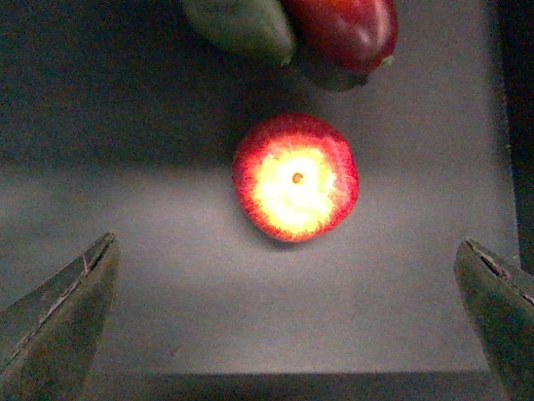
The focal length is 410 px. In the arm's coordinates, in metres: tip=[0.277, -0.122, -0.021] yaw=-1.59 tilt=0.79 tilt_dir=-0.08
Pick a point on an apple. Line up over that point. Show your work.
Apple: pixel (295, 170)
Spot straight below the gripper: (243, 264)
Offset right in the image ≈ 0.024 m
Offset up in the image ≈ 0.051 m
Image right, in the arm's axes = (cos(yaw), sin(yaw)) = (cos(-1.59), sin(-1.59)) = (-0.019, -1.000)
Image up, in the arm's axes = (-sin(yaw), cos(yaw)) = (1.000, -0.019)
Move = offset right · image right + offset up · image up = 0.024 · (-0.019, -1.000) + 0.051 · (1.000, -0.019) = (0.051, -0.025) m
Target = tip + move = (0.277, -0.122) + (0.051, -0.025) = (0.328, -0.147) m
Length of the move = √(0.051² + (-0.025)²) = 0.057 m
Already lined up (within 0.02 m)? 0.057 ≥ 0.02, so no
